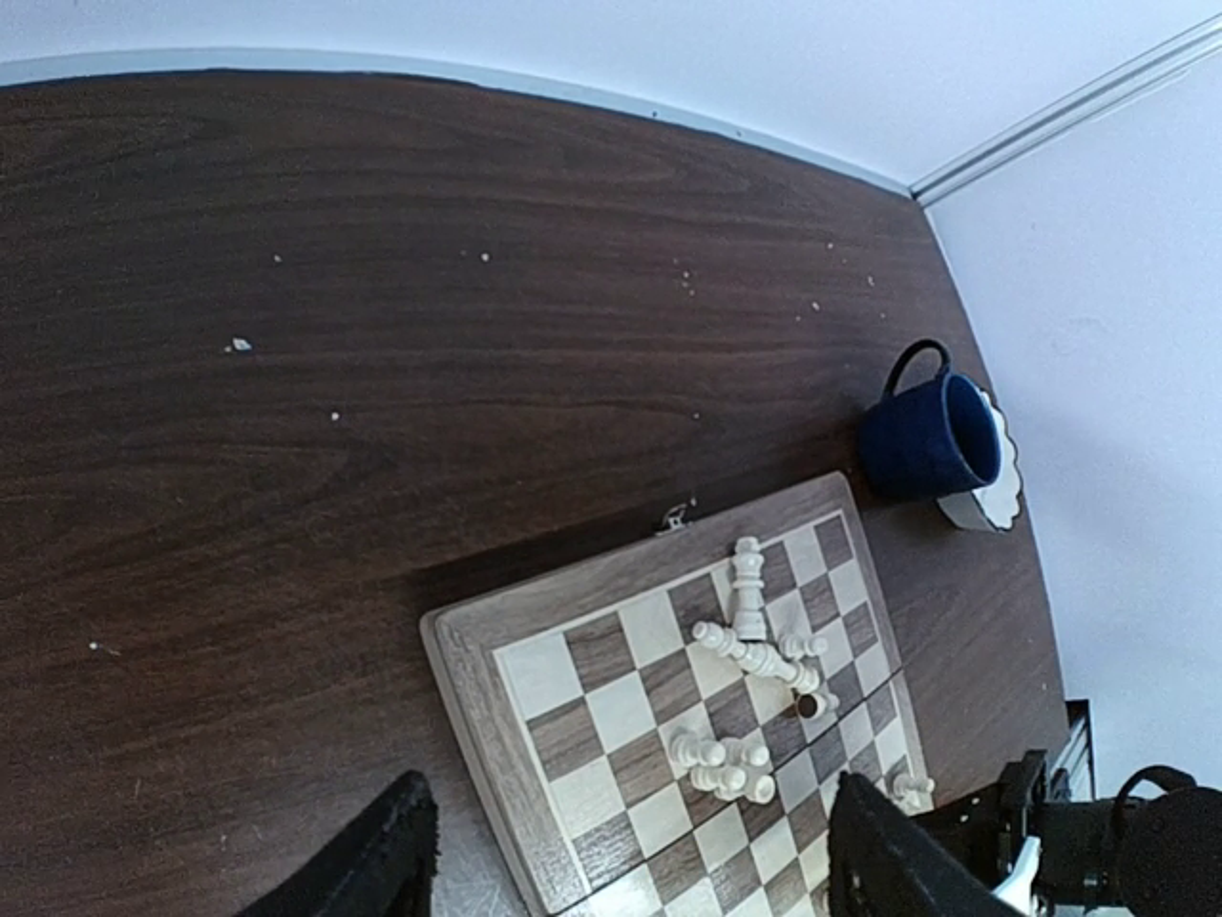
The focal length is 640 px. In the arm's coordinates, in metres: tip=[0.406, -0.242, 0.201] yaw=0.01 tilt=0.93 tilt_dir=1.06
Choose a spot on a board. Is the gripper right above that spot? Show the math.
Board: pixel (569, 673)
Going straight down, the gripper lands at: (383, 732)
Offset right in the image ≈ 0.075 m
Offset up in the image ≈ 0.030 m
Image right, in the arm's axes = (cos(yaw), sin(yaw)) = (cos(0.01), sin(0.01)) = (1.000, 0.010)
Image up, in the arm's axes = (-sin(yaw), cos(yaw)) = (-0.010, 1.000)
Move = offset right × image right + offset up × image up = 0.075 × (1.000, 0.010) + 0.030 × (-0.010, 1.000) = (0.075, 0.031) m
New position = tip + move = (0.406, -0.242) + (0.075, 0.031) = (0.481, -0.211) m
Distance to move = √(0.075² + 0.031²) = 0.081 m
Lined up (within 0.02 m)? 0.081 ≥ 0.02, so no
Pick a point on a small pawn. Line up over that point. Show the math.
Small pawn: pixel (690, 749)
Going straight down, the gripper lands at: (383, 732)
Offset right in the image ≈ 0.141 m
Offset up in the image ≈ -0.006 m
Image right, in the arm's axes = (cos(yaw), sin(yaw)) = (cos(0.01), sin(0.01)) = (1.000, 0.010)
Image up, in the arm's axes = (-sin(yaw), cos(yaw)) = (-0.010, 1.000)
Move = offset right × image right + offset up × image up = 0.141 × (1.000, 0.010) + (-0.006) × (-0.010, 1.000) = (0.141, -0.005) m
New position = tip + move = (0.406, -0.242) + (0.141, -0.005) = (0.547, -0.247) m
Distance to move = √(0.141² + (-0.005)²) = 0.141 m
Lined up already (within 0.02 m)? 0.141 ≥ 0.02, so no
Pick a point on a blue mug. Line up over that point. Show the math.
Blue mug: pixel (927, 440)
Going straight down, the gripper lands at: (383, 732)
Offset right in the image ≈ 0.325 m
Offset up in the image ≈ 0.185 m
Image right, in the arm's axes = (cos(yaw), sin(yaw)) = (cos(0.01), sin(0.01)) = (1.000, 0.010)
Image up, in the arm's axes = (-sin(yaw), cos(yaw)) = (-0.010, 1.000)
Move = offset right × image right + offset up × image up = 0.325 × (1.000, 0.010) + 0.185 × (-0.010, 1.000) = (0.323, 0.188) m
New position = tip + move = (0.406, -0.242) + (0.323, 0.188) = (0.729, -0.054) m
Distance to move = √(0.323² + 0.188²) = 0.374 m
Lined up already (within 0.02 m)? 0.374 ≥ 0.02, so no
